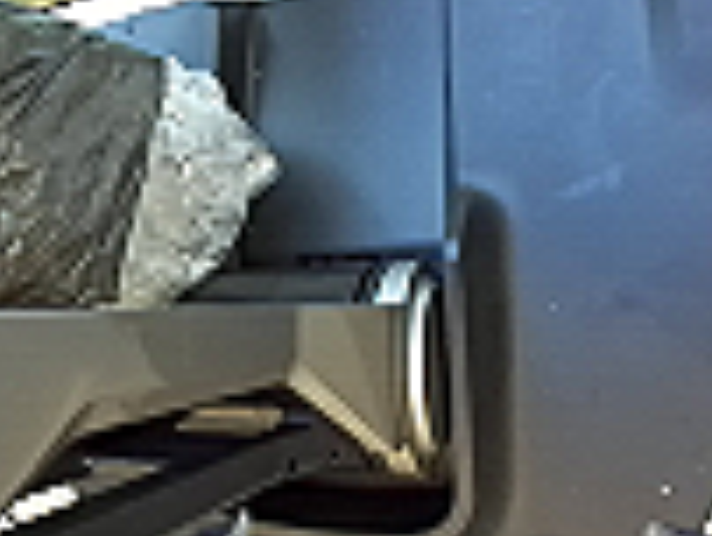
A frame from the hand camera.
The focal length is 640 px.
Of the point at x=222, y=243 and the point at x=158, y=186, nearest the camera position is the point at x=158, y=186.
From the camera's viewpoint, the closer of the point at x=313, y=377 and the point at x=532, y=151 is the point at x=313, y=377.
Measured from the camera, the closer of the point at x=123, y=327 and the point at x=370, y=377 is the point at x=123, y=327.
The distance of the point at x=370, y=377 from the point at x=123, y=327 is about 5.9 inches.
Seen from the camera, the point at x=278, y=476 lies at a depth of 10.6 inches.
Going straight from the point at x=532, y=151 to the point at x=278, y=476 covers 10.1 inches.
The actual distance between the point at x=313, y=377 and the point at x=158, y=186 is close to 5.6 inches.
